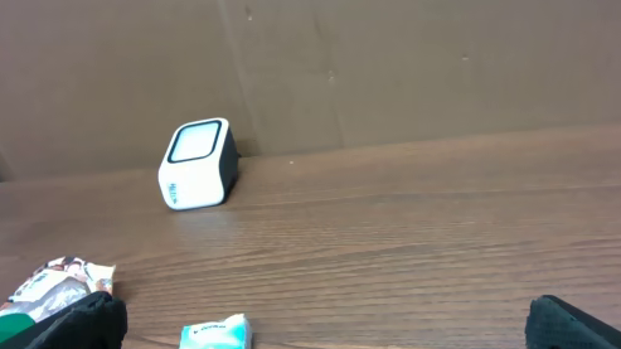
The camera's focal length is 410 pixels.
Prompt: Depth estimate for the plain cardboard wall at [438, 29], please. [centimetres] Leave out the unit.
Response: 52.5

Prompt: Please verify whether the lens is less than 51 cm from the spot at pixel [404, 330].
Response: yes

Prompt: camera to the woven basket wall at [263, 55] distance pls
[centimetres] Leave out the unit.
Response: not visible

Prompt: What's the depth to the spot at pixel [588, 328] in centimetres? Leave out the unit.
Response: 7.1

